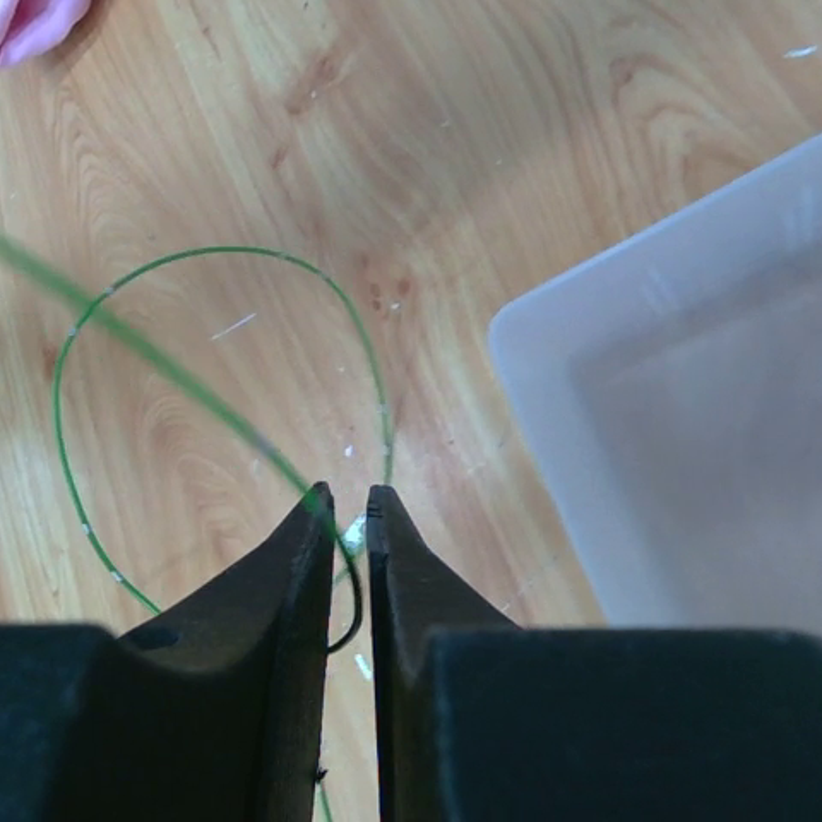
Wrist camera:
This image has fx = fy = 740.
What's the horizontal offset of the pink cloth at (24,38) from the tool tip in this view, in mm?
158 left
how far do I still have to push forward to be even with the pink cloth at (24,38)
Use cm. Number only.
26.0
